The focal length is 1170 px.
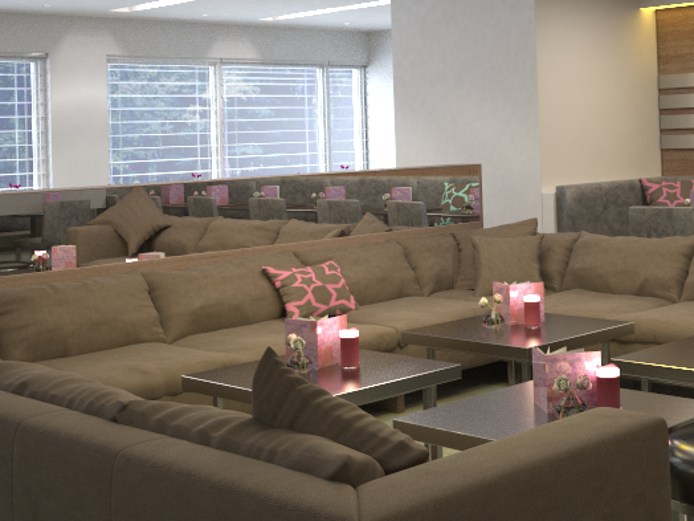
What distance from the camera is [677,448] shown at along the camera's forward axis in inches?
110

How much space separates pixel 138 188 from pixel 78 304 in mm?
694

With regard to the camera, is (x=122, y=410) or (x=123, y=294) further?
(x=123, y=294)

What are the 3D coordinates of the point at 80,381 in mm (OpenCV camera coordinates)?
(-600, 265, 2797)

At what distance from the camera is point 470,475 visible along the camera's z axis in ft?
6.45

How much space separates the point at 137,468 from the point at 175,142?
1105 cm

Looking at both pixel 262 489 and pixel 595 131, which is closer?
pixel 262 489

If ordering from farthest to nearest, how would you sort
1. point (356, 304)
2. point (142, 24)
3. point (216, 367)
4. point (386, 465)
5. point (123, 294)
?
point (142, 24)
point (356, 304)
point (123, 294)
point (216, 367)
point (386, 465)

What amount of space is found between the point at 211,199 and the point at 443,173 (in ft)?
4.94

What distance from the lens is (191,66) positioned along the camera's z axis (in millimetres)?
13096

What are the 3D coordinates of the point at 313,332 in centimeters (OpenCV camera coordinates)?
(-11, 24, 403)

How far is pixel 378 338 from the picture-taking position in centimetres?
494

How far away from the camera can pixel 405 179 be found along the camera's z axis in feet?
20.3

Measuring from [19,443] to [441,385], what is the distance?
10.8ft

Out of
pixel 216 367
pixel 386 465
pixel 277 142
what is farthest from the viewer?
pixel 277 142

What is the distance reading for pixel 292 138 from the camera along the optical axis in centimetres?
1408

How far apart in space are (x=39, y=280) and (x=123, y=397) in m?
2.41

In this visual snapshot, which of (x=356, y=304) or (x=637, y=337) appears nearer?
(x=637, y=337)

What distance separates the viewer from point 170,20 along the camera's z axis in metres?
12.6

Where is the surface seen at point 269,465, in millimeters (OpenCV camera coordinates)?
(-128, 346, 2093)

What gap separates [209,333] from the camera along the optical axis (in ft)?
16.3

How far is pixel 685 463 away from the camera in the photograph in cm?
275

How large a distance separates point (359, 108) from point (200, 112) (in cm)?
235
